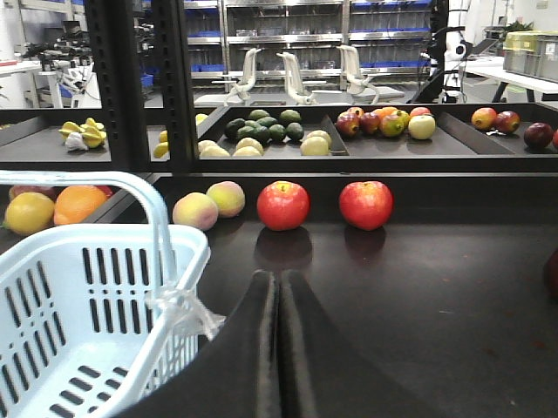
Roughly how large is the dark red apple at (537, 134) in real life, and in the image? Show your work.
Actual size: about 7.3 cm
Endpoints: (529, 126), (548, 145)
Apparent size = sqrt((548 - 529)^2 + (145 - 126)^2) = 27 px
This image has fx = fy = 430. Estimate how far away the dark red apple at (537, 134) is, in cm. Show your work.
Distance = focal length * actual size / apparent size = 430 * 7.3 / 27 = 116.3 cm
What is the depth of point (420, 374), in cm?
46.5
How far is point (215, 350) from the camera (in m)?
0.078
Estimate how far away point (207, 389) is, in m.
0.065
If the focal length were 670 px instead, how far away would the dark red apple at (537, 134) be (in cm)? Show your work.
Distance = focal length * actual size / apparent size = 670 * 7.3 / 27 = 181.1 cm
